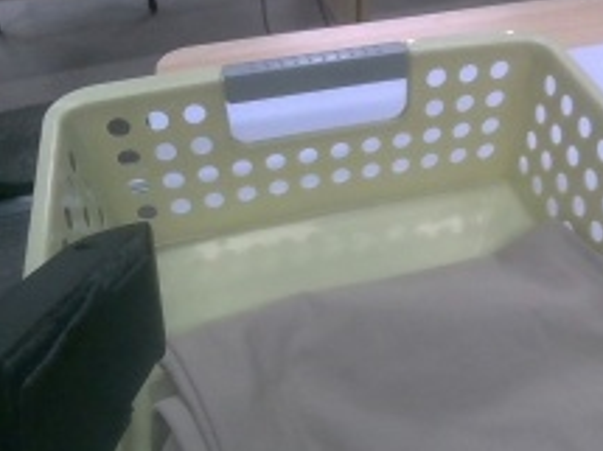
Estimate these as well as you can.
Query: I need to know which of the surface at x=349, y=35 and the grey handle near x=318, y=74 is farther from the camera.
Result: The surface at x=349, y=35.
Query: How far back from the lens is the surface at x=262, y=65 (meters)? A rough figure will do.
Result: About 0.25 meters.
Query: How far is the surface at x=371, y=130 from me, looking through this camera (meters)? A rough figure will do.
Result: About 0.28 meters.
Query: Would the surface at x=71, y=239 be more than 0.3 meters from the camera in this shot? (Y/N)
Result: N.
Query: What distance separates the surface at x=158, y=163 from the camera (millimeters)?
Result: About 266 millimeters.
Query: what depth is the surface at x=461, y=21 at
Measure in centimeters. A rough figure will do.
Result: About 46 centimeters.
